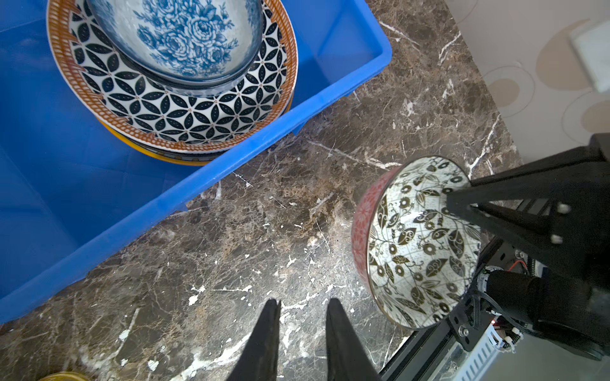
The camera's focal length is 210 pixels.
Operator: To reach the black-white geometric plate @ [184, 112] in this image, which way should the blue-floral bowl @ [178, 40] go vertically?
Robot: Down
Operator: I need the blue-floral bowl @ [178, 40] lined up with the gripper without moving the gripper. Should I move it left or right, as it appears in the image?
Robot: Right
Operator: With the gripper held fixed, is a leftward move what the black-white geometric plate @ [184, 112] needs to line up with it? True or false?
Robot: False
